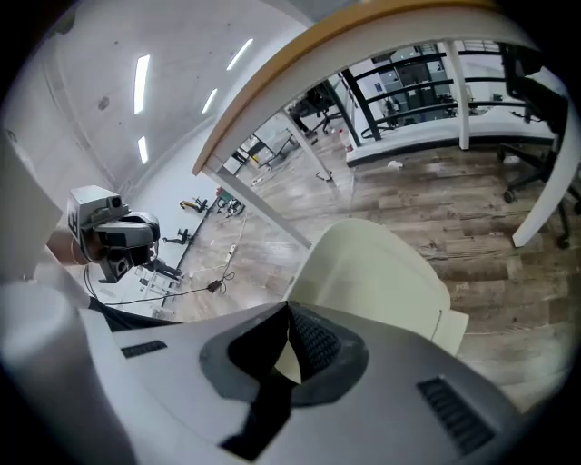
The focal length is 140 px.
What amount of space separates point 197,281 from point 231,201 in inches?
60.49

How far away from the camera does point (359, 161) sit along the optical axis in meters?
0.952

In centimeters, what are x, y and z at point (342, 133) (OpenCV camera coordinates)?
(40.1, -76.6, 85.4)

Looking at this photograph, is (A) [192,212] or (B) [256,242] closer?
(B) [256,242]

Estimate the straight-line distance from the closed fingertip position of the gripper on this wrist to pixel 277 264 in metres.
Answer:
0.934

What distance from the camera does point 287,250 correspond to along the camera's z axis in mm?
1032

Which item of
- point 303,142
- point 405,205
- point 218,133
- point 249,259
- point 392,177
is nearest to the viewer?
point 218,133

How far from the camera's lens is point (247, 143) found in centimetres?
215.2

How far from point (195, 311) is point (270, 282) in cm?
149.5

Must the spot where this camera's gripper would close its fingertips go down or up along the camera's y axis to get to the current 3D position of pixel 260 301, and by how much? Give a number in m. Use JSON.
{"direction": "down", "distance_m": 0.433}

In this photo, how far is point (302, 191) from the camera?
1.329 meters

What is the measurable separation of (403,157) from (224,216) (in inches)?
119.23

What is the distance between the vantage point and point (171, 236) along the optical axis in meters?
3.603

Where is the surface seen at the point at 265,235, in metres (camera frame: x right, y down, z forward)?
(-0.234, 0.008, 1.338)

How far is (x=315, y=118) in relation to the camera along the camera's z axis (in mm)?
1987

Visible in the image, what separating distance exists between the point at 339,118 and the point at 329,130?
413 millimetres

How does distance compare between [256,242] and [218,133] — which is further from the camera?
[256,242]

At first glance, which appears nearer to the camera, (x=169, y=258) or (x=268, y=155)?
(x=268, y=155)

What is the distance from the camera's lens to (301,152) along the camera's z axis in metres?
1.950

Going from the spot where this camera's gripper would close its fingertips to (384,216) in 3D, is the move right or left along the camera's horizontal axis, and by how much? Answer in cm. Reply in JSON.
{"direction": "right", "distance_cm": 53.0}

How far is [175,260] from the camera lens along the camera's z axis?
11.928ft

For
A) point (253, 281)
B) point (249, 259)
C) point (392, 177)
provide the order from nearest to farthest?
point (392, 177), point (253, 281), point (249, 259)

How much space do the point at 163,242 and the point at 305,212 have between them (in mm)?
4704

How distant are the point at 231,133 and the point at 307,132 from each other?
8.335 feet

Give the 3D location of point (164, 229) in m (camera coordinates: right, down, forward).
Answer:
(-3.946, -0.179, 3.471)

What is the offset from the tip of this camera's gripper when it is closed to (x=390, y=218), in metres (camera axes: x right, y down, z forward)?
(0.551, -0.142, 0.529)

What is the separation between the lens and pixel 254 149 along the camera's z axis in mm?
2167
